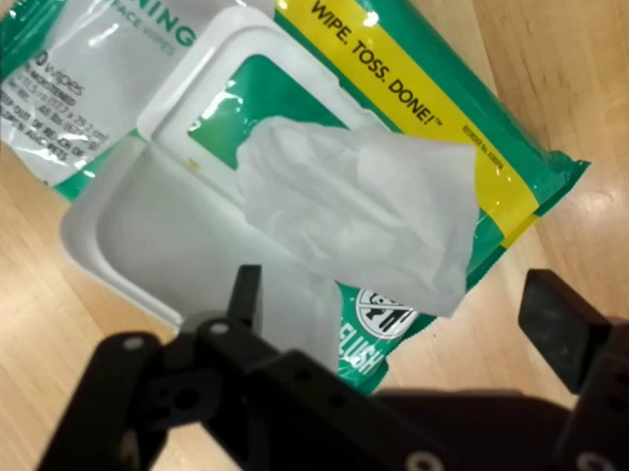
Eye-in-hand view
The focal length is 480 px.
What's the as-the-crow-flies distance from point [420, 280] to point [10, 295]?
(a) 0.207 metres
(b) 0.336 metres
a
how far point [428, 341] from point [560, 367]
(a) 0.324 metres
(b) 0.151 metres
b
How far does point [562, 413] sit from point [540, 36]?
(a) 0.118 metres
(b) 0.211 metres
b
